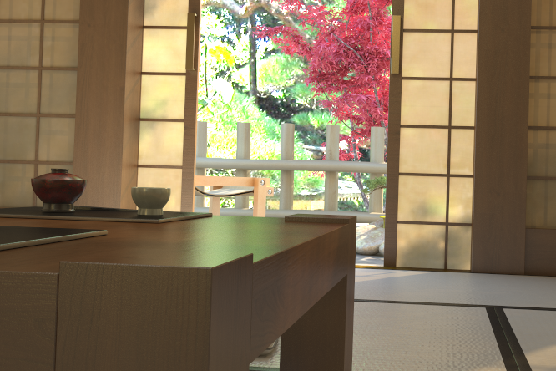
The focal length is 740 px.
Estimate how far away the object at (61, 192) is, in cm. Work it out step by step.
Edges: (31, 184), (86, 184)
Physical size ≈ 10.5 cm
Size in pixels = 86 - 31 = 55 px
Depth = focal length · physical size / size in pixels = 740 · 10.5 / 55 = 141.3 cm
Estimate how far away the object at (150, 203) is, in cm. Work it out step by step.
Edges: (131, 195), (170, 195)
Physical size ≈ 7.5 cm
Size in pixels = 170 - 131 = 39 px
Depth = focal length · physical size / size in pixels = 740 · 7.5 / 39 = 142.3 cm
